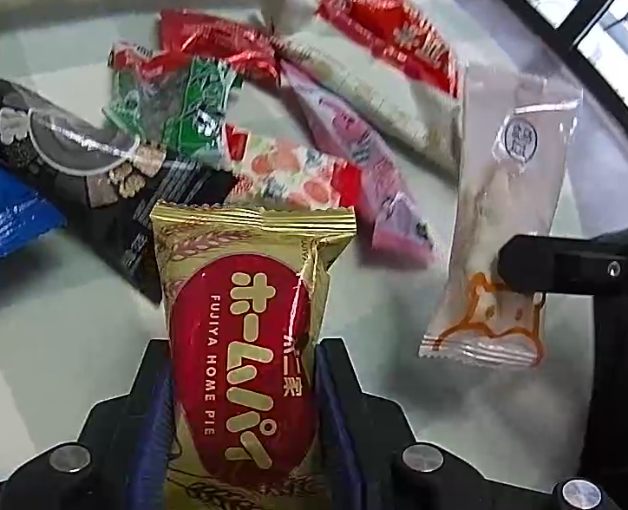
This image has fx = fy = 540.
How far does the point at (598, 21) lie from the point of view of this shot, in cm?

188.1 cm

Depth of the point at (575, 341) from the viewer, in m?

0.286 m

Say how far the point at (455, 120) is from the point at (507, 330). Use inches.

5.8 in

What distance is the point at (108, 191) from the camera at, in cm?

17.1 cm

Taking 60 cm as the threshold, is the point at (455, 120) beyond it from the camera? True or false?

False

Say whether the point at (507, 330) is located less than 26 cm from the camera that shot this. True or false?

True

